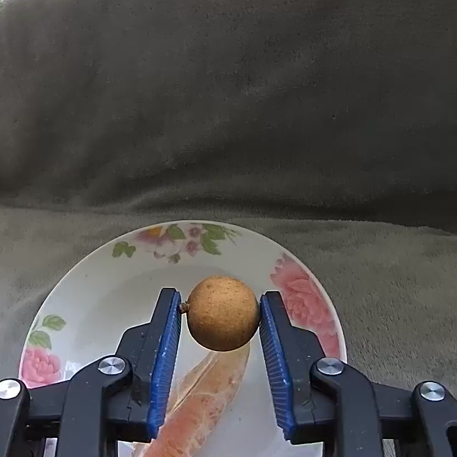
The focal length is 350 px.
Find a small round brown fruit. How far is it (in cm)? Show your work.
Position in the image: (221, 308)
Opposite edges: (222, 275), (222, 351)
Size in pixels = 351 - 275 = 76 px
Physical size: about 2.6 cm
Distance from the camera = focal length * physical size / size in pixels = 350 * 2.6 / 76 = 12.0 cm
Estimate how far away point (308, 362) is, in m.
0.08
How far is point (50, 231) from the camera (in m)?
0.28
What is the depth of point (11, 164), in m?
0.31
